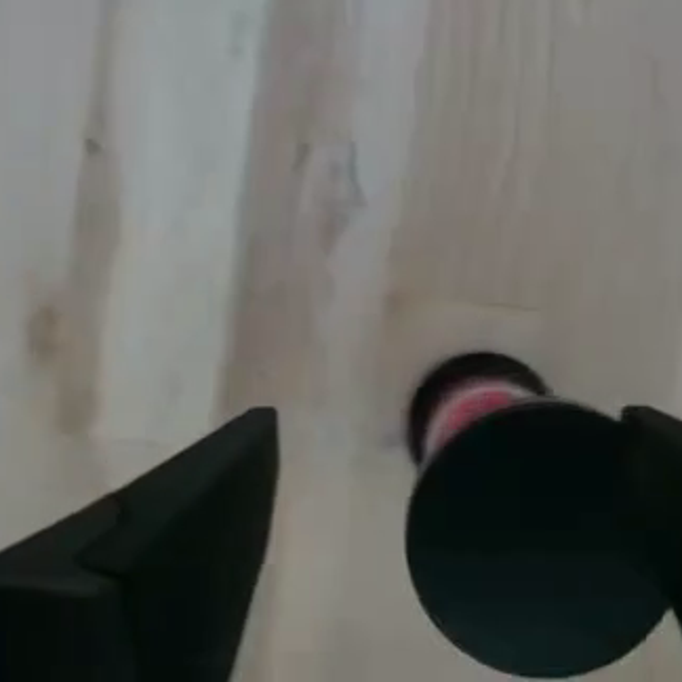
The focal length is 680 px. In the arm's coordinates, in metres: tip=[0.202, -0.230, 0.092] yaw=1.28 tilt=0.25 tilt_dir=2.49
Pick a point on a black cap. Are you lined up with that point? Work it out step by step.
Black cap: at (531, 539)
Where the gripper would land: (445, 429)
Error right in the picture ≈ 0.013 m
Error up in the picture ≈ -0.017 m
Picture right, in the arm's axes = (cos(yaw), sin(yaw)) = (cos(1.28), sin(1.28)) = (0.287, 0.958)
Picture up, in the arm's axes = (-sin(yaw), cos(yaw)) = (-0.958, 0.287)
Move = error right × picture right + error up × picture up = 0.013 × (0.287, 0.958) + (-0.017) × (-0.958, 0.287) = (0.020, 0.008) m
Target = tip + move = (0.202, -0.230) + (0.020, 0.008) = (0.222, -0.222) m
Distance to move = √(0.020² + 0.008²) = 0.022 m
Lined up (within 0.02 m)? 0.022 ≥ 0.02, so no
